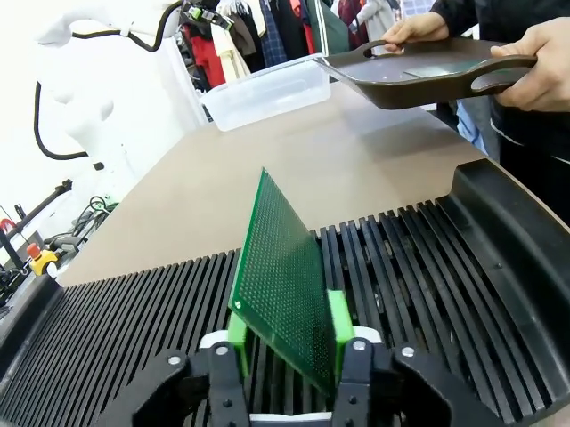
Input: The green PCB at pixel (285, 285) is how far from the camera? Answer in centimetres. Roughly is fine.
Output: 15 cm
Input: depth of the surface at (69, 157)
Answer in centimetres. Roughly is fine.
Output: 88 cm
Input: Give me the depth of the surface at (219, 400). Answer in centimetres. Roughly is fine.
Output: 8 cm
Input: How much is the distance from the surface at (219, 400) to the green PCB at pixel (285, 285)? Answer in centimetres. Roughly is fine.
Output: 8 cm
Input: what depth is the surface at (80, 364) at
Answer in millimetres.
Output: 193 mm
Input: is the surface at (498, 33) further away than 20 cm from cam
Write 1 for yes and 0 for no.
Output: 1
